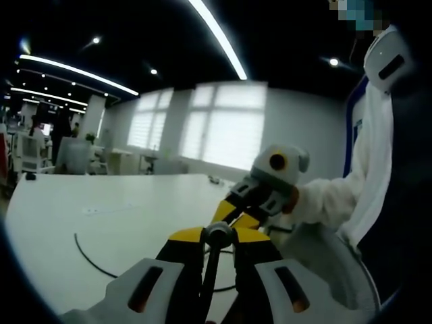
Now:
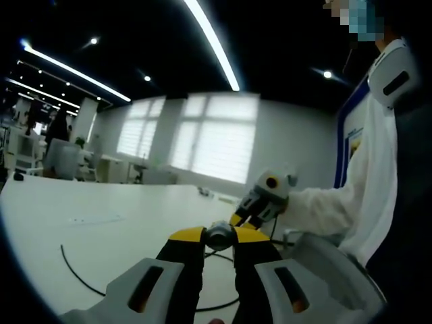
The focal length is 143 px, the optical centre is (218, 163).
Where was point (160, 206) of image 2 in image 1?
[171, 194]
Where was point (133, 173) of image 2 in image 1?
[145, 165]
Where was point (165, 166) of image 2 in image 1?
[176, 156]
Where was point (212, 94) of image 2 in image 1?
[220, 84]
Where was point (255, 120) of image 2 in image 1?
[264, 108]
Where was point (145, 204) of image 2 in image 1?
[156, 192]
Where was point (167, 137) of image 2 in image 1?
[176, 128]
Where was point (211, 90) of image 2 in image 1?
[219, 79]
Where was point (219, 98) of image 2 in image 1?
[227, 87]
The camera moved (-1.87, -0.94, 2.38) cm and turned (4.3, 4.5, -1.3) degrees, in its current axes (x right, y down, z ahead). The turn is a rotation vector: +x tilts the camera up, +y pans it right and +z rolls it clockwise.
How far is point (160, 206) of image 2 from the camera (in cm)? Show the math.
Match in image 1: (171, 194)
Lens distortion: too large to triangulate
Depth by eye ≈ 86.9 cm
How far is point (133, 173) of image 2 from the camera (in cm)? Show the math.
Match in image 1: (145, 165)
Lens distortion: too large to triangulate
Depth by eye ≈ 284.1 cm
